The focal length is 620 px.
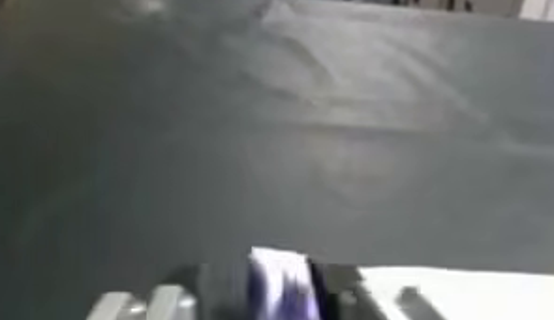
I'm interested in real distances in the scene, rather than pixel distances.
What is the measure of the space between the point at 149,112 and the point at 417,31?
242mm

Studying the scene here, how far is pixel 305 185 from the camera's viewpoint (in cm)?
32.4

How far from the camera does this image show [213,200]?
0.306 metres

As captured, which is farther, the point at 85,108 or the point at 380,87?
the point at 380,87

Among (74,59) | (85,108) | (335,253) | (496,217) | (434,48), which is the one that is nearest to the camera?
(335,253)

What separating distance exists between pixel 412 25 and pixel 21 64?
11.82 inches

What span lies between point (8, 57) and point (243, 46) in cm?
16.1

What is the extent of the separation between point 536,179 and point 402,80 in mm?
114

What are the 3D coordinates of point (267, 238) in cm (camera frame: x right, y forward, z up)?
(-0.5, 29.0, -3.6)

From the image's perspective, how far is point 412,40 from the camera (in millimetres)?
481

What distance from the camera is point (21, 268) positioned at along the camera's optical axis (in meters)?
0.257

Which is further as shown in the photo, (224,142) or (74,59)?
(74,59)

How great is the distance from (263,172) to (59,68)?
161mm

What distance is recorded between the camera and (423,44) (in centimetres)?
47.7

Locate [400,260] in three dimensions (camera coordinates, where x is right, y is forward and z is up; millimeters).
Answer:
(56, 289, -46)

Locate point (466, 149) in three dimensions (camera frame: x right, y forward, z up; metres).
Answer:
(0.110, 0.369, 0.007)

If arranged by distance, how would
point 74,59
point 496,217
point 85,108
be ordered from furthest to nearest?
point 74,59, point 85,108, point 496,217

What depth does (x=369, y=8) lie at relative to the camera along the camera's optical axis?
519 millimetres

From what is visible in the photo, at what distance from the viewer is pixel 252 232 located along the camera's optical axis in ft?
0.956

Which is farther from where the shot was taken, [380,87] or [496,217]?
[380,87]

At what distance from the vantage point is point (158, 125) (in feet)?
1.156

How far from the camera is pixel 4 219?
0.910 ft

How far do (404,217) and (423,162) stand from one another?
0.167 feet
